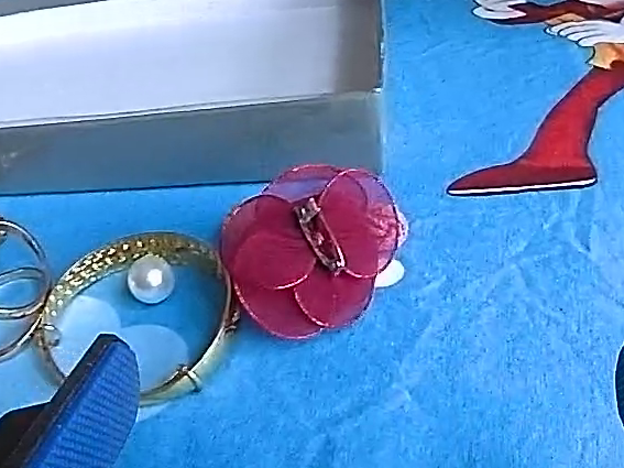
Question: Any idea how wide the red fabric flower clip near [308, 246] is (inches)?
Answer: About 2.0 inches

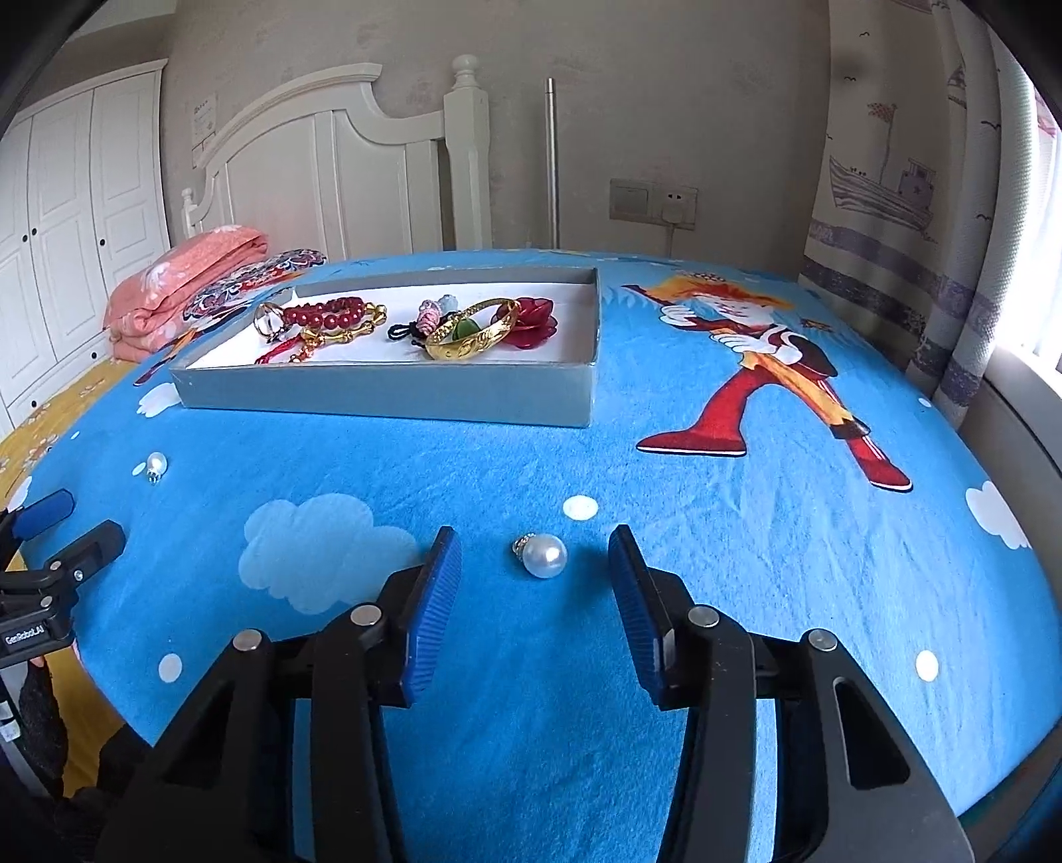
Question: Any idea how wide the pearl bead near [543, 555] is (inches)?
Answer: About 0.6 inches

